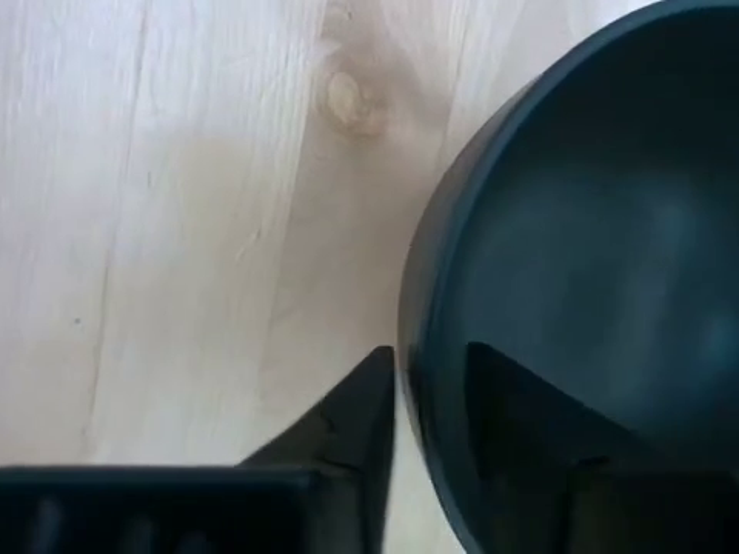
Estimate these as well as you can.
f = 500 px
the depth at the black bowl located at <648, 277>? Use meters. Roughly 0.17 m.
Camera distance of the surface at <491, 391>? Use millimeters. Roughly 81 mm.
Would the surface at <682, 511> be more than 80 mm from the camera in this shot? No.
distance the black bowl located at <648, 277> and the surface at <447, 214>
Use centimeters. Roughly 11 cm.
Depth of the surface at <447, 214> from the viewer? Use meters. Roughly 0.10 m.
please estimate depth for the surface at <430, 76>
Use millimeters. Roughly 163 mm.
